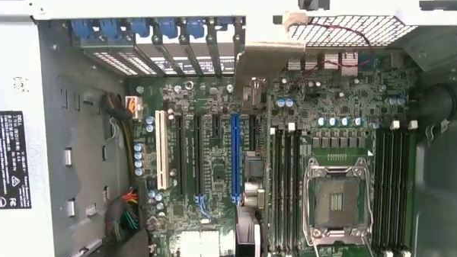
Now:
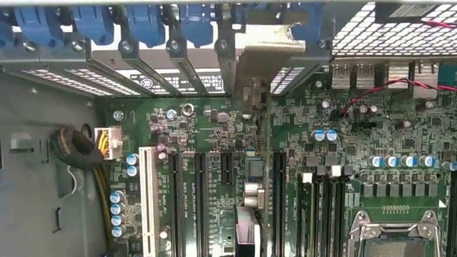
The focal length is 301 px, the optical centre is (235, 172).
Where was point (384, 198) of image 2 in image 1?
[328, 148]
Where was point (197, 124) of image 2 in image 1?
[195, 96]
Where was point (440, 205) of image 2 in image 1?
[369, 154]
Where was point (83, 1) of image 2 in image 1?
[143, 16]
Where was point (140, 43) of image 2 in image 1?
[164, 35]
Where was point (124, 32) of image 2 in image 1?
[155, 30]
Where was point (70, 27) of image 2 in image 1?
[124, 27]
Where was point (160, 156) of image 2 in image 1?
[169, 117]
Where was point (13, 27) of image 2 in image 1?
[94, 28]
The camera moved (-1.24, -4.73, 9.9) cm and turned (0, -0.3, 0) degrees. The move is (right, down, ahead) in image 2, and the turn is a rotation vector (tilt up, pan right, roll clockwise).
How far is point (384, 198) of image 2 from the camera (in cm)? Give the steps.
Same point in image 1: (328, 148)
Lens distortion: small
Corrected for the turn = (328, 148) rotated by (0, 0.3, 0) degrees = (330, 148)
Disparity in x = 330 - 384 = -54 px
Pixels from centre = 330 - 235 = 95 px
Depth = (focal length · move right - pixels from centre · move ahead) / disparity = (301 · (-1.24) - 95 · 9.9) / (-54) = (-373.24 - 940.5) / (-54) = -1313.74 / (-54) = 24.3 cm
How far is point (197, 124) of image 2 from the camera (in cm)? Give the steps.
Same point in image 1: (195, 96)
Lens distortion: small
Corrected for the turn = (195, 96) rotated by (0, 0.3, 0) degrees = (197, 96)
Disparity in y = 96 - 124 = -28 px
Pixels from centre = 96 - 172 = -76 px
Depth = (focal length · move down - pixels from centre · move ahead) / disparity = (301 · (-4.73) - (-76) · 9.9) / (-28) = (-1423.73 - (-752.4)) / (-28) = -671.33 / (-28) = 24.0 cm
